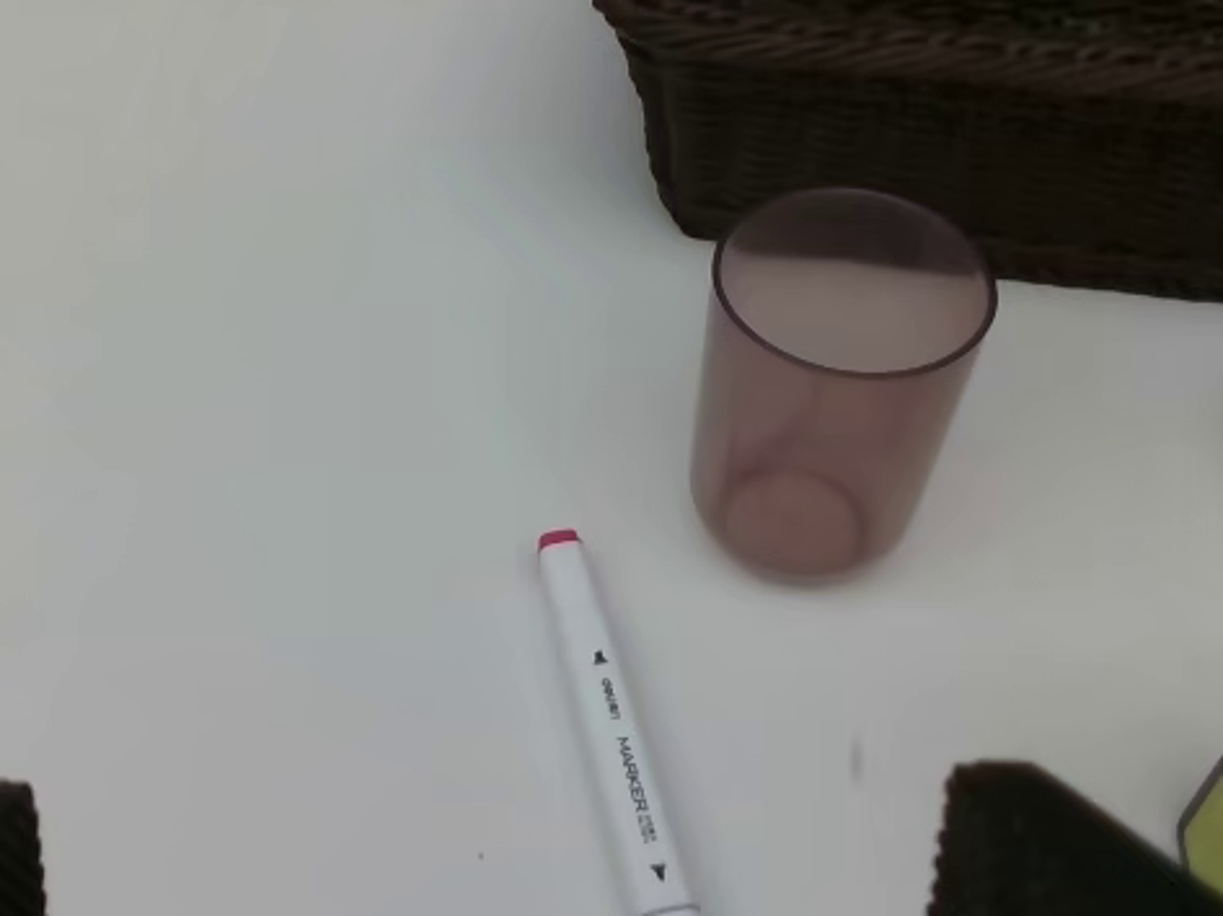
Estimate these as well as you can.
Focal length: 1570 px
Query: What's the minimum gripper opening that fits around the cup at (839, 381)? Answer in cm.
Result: Approximately 5.9 centimeters
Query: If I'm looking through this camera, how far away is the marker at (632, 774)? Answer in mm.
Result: Approximately 360 millimeters
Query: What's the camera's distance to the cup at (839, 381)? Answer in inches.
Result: Approximately 13.5 inches
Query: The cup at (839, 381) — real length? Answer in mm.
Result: Approximately 100 millimeters
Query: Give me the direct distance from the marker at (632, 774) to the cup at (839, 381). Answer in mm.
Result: Approximately 101 millimeters
